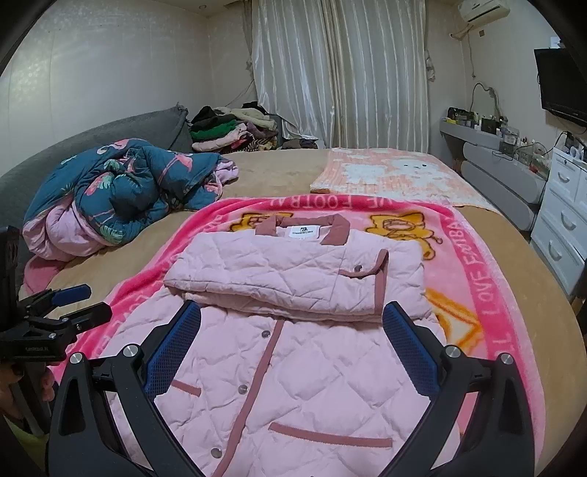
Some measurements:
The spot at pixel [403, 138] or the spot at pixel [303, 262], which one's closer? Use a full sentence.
In the comparison between the spot at pixel [303, 262] and the spot at pixel [403, 138], the closer to the camera is the spot at pixel [303, 262].
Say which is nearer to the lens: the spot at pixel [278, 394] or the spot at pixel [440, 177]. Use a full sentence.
Of the two, the spot at pixel [278, 394] and the spot at pixel [440, 177], the one nearest the camera is the spot at pixel [278, 394].
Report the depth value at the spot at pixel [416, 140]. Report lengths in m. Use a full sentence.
From the viewpoint of this photo, the spot at pixel [416, 140] is 2.23 m away.
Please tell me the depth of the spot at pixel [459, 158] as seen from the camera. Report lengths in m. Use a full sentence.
The distance from the camera to the spot at pixel [459, 158] is 1.96 m.
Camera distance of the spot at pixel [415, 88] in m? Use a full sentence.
From the lens, the spot at pixel [415, 88] is about 1.87 m away.
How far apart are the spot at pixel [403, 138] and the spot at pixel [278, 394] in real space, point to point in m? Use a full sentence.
A straight line from the spot at pixel [403, 138] to the spot at pixel [278, 394] would be 2.86 m long.
